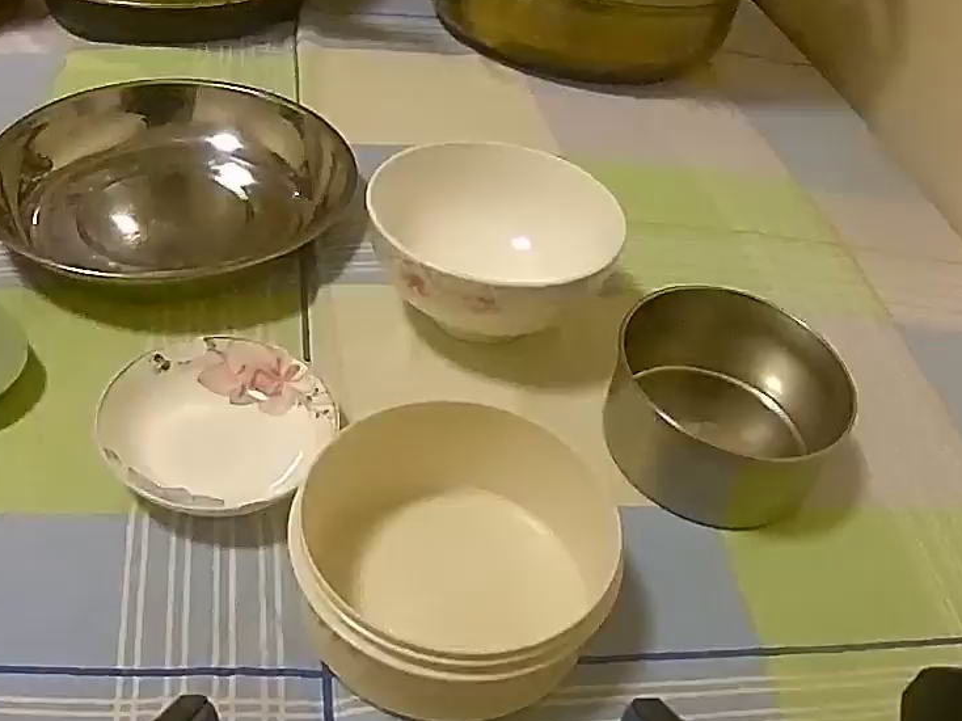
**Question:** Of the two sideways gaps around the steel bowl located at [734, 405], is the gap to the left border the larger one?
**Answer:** Yes.

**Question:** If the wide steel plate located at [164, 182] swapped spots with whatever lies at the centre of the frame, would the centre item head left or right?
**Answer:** Left.

